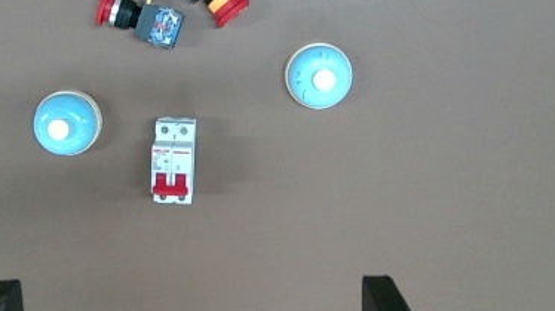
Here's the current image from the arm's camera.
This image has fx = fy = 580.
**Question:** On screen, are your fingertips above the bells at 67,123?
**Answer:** no

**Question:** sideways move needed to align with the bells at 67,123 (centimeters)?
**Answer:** 13.6 centimeters left

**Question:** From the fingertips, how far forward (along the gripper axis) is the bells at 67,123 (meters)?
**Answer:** ~0.366 meters

